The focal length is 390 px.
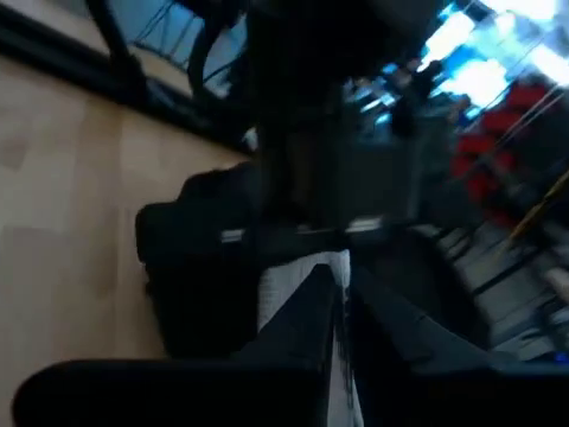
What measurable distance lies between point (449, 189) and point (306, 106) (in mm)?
103

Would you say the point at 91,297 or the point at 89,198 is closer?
the point at 91,297

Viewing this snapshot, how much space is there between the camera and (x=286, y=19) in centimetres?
17.7

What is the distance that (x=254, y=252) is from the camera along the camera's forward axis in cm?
20.0

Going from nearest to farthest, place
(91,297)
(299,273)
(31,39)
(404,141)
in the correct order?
(404,141), (299,273), (91,297), (31,39)

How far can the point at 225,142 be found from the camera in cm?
59.4

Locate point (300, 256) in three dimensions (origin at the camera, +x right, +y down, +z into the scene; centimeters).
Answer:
(0.9, 2.3, 20.3)

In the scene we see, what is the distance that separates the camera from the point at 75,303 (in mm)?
297

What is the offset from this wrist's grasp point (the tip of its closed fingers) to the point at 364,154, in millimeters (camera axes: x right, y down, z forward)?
(21, -45, 63)

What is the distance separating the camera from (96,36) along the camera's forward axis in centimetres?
54.5

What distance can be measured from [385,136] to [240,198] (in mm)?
86

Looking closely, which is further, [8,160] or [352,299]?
[8,160]

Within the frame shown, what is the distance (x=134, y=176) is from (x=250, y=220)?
268mm

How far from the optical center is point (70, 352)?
0.893 feet

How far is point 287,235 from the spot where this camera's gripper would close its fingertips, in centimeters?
9.3

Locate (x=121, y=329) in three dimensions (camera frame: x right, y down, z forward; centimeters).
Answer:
(-12.7, 9.1, 30.6)

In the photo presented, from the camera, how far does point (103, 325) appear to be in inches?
11.78

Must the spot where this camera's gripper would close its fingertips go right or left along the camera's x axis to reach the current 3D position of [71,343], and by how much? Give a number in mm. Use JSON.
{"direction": "left", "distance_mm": 165}

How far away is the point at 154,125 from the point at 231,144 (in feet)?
0.410

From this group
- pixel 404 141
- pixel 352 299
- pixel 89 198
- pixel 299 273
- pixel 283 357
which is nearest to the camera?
pixel 283 357

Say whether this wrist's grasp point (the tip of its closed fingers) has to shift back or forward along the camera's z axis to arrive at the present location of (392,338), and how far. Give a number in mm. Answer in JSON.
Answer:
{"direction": "back", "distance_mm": 45}

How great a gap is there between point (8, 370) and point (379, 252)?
0.424 metres

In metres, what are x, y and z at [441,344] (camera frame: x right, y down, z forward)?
(0.026, 0.021, 0.061)

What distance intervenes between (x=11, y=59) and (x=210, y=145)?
245mm

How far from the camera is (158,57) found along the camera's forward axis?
2.062 feet

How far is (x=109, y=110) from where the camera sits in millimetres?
477

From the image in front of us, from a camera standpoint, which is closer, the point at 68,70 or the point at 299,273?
the point at 299,273
